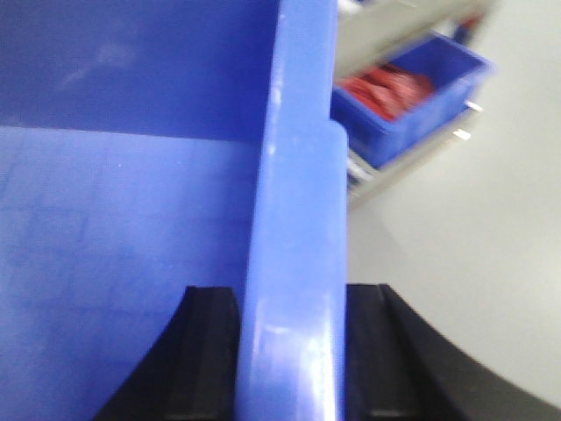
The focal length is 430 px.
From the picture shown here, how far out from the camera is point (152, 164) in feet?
1.008

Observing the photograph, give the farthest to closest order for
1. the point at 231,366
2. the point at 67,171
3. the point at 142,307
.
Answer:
the point at 67,171
the point at 142,307
the point at 231,366

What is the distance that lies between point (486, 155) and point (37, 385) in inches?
61.79

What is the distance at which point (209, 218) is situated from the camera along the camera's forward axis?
0.291 metres

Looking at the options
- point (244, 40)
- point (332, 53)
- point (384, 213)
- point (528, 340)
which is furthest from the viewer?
point (384, 213)

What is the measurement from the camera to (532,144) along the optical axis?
1.623 meters

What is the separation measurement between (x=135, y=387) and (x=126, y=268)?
20.8cm

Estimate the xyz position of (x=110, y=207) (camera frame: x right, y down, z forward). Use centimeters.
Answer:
(-11.3, 0.7, 29.1)

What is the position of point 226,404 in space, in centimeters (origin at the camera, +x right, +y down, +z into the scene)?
(-1.0, 3.8, 8.0)

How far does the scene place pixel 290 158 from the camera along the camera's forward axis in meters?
0.107

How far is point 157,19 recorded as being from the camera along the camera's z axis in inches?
9.12

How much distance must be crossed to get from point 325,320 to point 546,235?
1.552 meters

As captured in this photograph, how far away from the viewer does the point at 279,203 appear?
10.9 centimetres

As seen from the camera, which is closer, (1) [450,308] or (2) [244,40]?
(2) [244,40]

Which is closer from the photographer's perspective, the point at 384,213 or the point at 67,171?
the point at 67,171

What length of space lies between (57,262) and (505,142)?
1647 mm

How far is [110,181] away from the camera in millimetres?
303

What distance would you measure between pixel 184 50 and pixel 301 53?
0.462ft

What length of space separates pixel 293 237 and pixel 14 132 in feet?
0.972

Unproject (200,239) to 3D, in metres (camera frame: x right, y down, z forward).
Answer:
(-0.052, 0.028, 0.282)

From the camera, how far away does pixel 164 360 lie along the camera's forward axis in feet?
0.278

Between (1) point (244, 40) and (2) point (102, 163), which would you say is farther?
(2) point (102, 163)

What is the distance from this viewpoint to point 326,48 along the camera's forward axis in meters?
0.132
